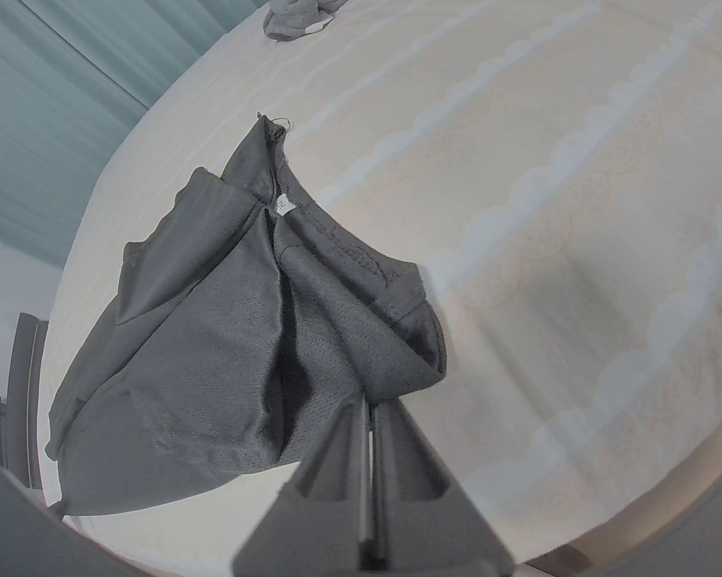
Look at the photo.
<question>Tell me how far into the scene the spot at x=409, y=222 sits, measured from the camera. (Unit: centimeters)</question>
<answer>Close to 12.0 cm.</answer>
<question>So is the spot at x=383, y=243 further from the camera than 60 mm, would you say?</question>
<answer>yes</answer>
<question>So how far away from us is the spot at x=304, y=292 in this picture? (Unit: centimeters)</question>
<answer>11.9 cm or so.</answer>
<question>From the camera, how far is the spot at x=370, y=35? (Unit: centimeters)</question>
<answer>That's 19.5 cm.</answer>
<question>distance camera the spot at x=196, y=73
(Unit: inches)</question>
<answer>I'd estimate 22.3 in.</answer>
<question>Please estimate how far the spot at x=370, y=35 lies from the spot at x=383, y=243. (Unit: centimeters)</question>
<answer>Around 23.5 cm, point to point.</answer>
